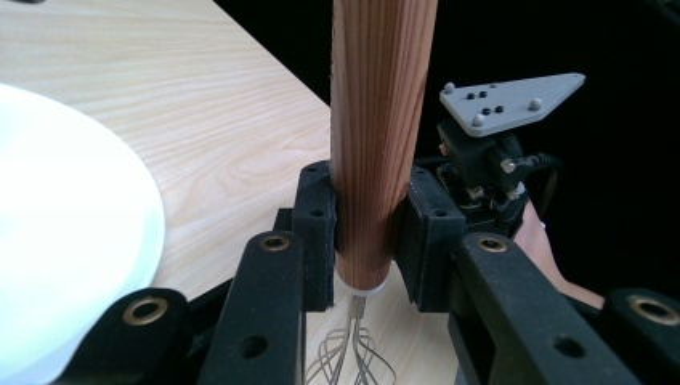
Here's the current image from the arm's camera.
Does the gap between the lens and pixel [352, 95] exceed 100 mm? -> no
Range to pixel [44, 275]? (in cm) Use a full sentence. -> In this image, the depth of pixel [44, 275] is roughly 17.4 cm.
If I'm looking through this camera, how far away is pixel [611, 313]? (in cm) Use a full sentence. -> The camera is separated from pixel [611, 313] by 6.1 cm.
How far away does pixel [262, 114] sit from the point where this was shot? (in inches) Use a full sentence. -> Along the camera's viewing axis, pixel [262, 114] is 15.3 in out.
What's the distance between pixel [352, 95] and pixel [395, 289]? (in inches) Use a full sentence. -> The estimated distance from pixel [395, 289] to pixel [352, 95] is 10.8 in.
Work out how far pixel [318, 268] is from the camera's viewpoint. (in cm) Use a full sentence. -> The distance from the camera to pixel [318, 268] is 8.4 cm.
